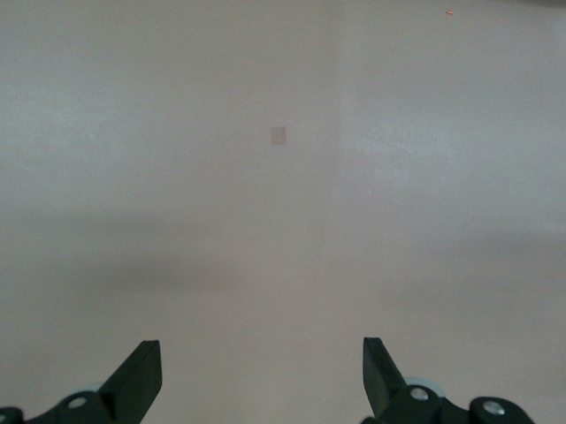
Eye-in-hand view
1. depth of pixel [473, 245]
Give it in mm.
599
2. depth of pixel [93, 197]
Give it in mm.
553
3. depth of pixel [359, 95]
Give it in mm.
556
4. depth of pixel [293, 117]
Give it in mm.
554
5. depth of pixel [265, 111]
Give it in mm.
551
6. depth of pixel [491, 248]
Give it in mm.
602
